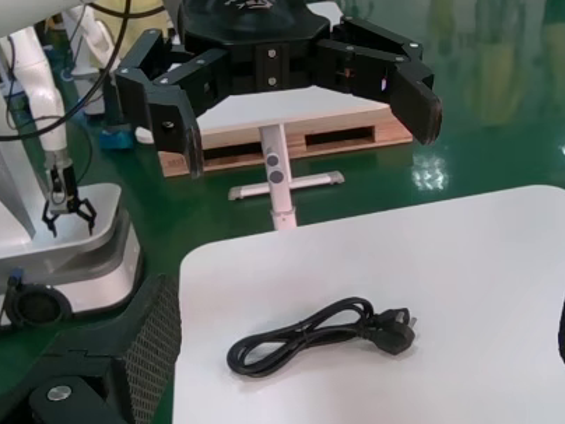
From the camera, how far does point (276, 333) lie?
25.37 inches

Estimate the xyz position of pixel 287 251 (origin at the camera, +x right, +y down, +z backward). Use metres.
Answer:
(0.008, 0.053, -0.814)

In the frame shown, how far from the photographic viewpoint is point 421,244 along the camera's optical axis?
79.7 cm

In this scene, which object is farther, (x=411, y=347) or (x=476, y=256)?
(x=476, y=256)

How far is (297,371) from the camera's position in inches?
24.27

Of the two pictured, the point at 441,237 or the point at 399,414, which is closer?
the point at 399,414

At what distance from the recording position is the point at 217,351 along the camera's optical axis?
654mm

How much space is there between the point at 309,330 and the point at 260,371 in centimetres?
7.1

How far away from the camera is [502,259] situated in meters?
0.75

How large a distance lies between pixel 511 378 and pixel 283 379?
0.23 meters

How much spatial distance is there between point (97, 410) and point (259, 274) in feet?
2.23

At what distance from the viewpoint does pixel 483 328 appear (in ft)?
2.11

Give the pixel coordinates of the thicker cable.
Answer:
(322,333)

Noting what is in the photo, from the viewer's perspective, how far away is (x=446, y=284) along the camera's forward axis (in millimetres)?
715

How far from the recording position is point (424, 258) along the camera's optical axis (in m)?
0.77

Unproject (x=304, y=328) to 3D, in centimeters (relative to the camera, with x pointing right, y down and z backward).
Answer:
(2.4, 12.5, -64.7)

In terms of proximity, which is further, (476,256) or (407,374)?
(476,256)

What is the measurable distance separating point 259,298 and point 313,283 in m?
0.07
